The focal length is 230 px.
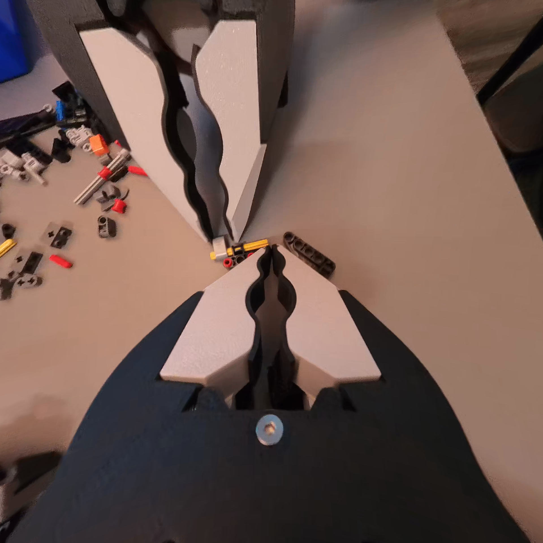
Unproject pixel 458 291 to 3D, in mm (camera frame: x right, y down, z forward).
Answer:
(117, 12, 143)

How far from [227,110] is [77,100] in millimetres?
169

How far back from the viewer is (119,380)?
0.063m

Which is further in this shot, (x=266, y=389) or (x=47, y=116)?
(x=47, y=116)

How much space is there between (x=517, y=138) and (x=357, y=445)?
12.64 inches

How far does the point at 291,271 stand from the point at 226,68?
0.086 m

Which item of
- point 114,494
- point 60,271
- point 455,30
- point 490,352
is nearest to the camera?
point 114,494

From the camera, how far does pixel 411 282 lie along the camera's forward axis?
145 millimetres

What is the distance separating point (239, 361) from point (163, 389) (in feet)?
0.069

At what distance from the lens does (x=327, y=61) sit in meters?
0.180

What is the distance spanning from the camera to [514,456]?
0.409ft

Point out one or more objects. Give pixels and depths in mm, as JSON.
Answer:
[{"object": "table", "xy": [382, 205], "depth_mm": 156}]

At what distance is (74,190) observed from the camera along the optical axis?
0.567ft

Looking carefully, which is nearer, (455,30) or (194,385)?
(194,385)

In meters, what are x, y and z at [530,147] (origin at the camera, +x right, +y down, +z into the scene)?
(0.246, -0.118, 0.216)

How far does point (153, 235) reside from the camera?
0.533 feet

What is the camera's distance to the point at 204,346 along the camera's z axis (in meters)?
0.072

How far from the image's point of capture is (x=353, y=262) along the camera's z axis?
150mm
